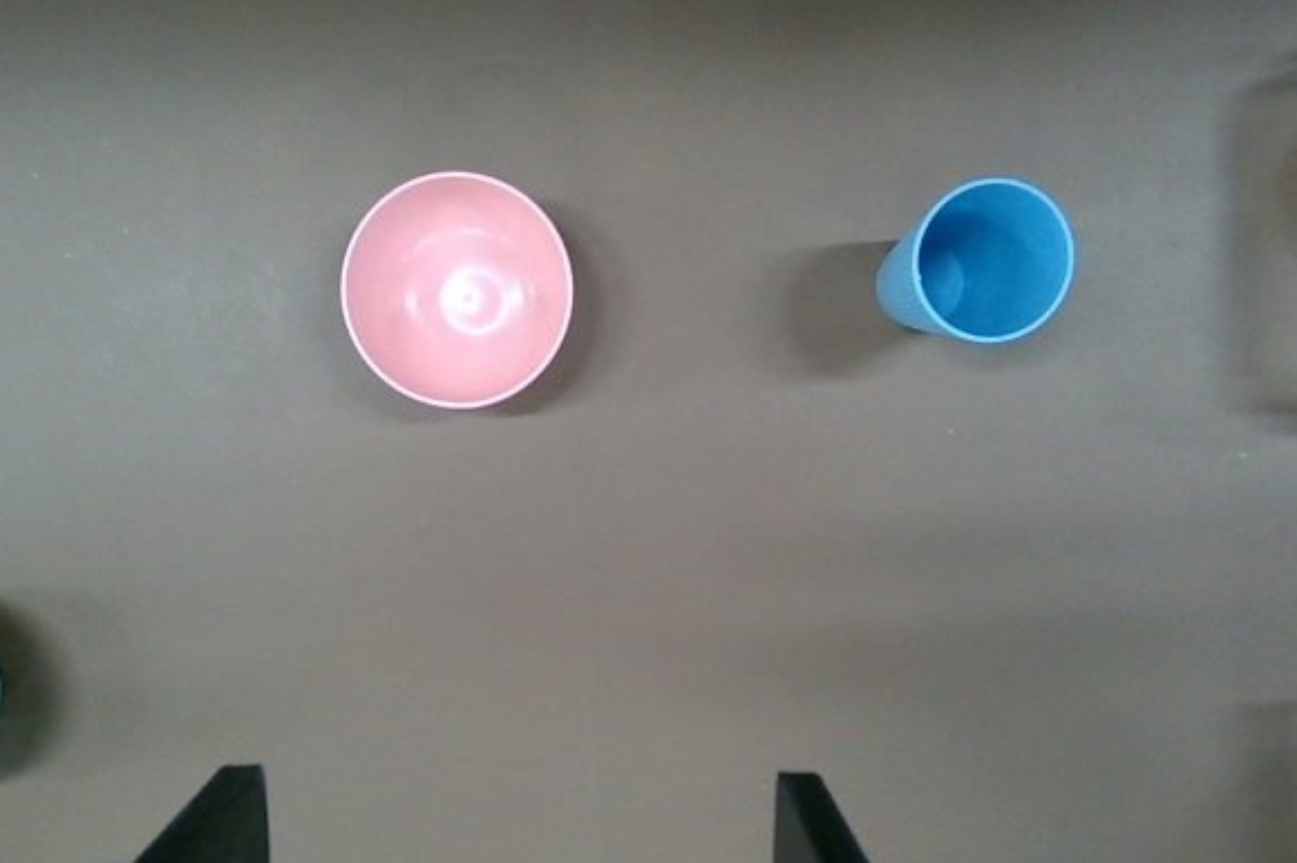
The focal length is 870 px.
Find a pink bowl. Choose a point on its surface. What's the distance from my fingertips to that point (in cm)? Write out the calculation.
Where the fingertips would meet: pixel (530, 790), depth ≈ 16.4 cm
Pink bowl: pixel (455, 264), depth ≈ 53.9 cm
Ahead = object depth − fingertip depth = 53.9 − 16.4 = 37.5 cm
Right of the fingertips ≈ -7.2 cm
Down from the fingertips ≈ -19.1 cm
Total distance = √(ahead² + right² + down²) = √(37.5² + (-7.2)² + (-19.1)²) = 42.7 cm
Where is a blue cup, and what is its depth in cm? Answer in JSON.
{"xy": [980, 271], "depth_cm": 52.3}
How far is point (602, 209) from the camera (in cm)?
55.0
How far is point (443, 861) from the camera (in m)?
0.595
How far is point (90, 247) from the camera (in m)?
0.563
